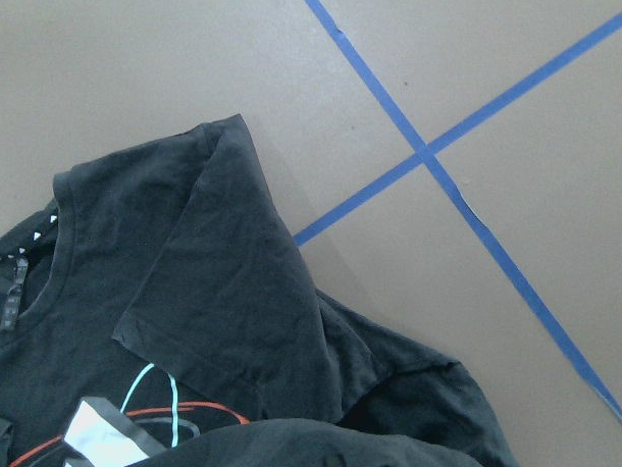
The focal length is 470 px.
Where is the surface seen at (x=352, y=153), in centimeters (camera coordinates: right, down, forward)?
(3.3, -6.5, 38.1)

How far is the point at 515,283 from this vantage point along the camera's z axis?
1.122 feet

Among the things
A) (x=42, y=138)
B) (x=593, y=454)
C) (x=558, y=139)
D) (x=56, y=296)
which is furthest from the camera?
(x=42, y=138)

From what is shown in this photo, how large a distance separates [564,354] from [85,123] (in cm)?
43.8

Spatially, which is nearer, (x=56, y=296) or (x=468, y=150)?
(x=468, y=150)

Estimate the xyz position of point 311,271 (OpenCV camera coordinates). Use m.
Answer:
(0.000, 0.030, 0.372)

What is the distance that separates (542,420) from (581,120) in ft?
0.72

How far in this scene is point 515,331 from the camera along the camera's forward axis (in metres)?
0.34

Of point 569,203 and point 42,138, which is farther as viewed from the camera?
point 42,138

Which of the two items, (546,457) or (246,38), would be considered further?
(246,38)

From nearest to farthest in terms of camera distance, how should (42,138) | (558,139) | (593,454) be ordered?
(593,454)
(558,139)
(42,138)

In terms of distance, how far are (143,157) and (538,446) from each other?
37.5 cm

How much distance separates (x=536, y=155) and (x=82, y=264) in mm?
379

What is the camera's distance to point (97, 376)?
387mm

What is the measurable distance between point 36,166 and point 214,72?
188 mm

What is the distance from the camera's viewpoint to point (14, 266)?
420 millimetres

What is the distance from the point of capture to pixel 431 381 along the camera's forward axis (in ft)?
1.08

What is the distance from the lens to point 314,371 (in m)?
0.34

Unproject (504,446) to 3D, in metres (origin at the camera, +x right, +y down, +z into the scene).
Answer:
(0.128, 0.141, 0.314)

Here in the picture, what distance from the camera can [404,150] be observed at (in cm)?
37.3

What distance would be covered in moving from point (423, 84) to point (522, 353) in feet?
0.71

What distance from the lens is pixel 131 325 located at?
38.0 cm

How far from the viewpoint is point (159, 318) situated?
375 mm
